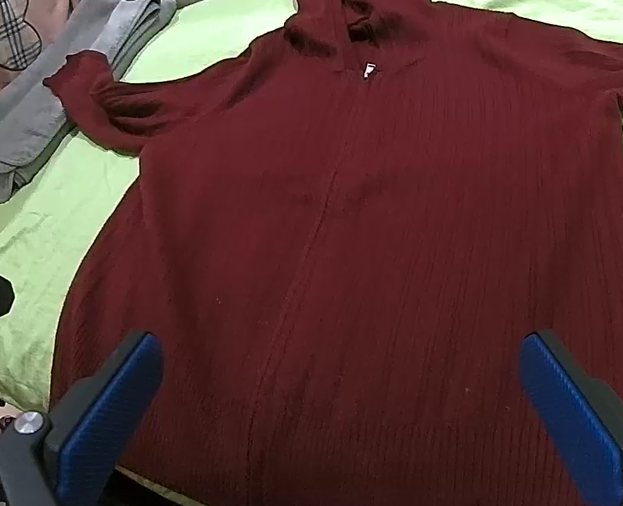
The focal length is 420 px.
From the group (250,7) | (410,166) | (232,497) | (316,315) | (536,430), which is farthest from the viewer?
(250,7)

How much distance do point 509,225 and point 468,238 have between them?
29mm

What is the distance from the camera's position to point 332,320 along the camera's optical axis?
0.846 ft

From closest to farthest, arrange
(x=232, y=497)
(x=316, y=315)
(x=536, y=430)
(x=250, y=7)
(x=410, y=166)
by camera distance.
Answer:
(x=536, y=430), (x=232, y=497), (x=316, y=315), (x=410, y=166), (x=250, y=7)

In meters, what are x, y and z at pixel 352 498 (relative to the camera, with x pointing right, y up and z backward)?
(0.018, -0.124, -0.187)

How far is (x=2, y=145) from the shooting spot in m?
0.551

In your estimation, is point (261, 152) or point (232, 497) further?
point (261, 152)

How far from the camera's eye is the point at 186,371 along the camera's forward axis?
0.262m

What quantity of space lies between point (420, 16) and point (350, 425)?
18.13 inches

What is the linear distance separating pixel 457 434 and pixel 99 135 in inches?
21.36

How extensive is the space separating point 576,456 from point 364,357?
0.164m

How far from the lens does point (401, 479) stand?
18.3cm

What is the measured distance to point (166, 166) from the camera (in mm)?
415

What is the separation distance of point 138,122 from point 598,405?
54.1 cm

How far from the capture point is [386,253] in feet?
0.920

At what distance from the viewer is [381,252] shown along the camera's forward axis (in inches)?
11.10

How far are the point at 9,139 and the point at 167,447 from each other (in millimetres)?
614

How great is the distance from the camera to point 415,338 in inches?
9.01

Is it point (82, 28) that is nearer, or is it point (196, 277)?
point (196, 277)

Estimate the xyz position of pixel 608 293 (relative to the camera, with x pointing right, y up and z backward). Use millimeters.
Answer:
(157, -25, -185)

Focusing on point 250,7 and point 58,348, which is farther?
point 250,7

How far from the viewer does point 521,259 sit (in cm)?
23.2

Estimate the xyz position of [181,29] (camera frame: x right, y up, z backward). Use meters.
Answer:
(-0.237, 0.388, -0.652)
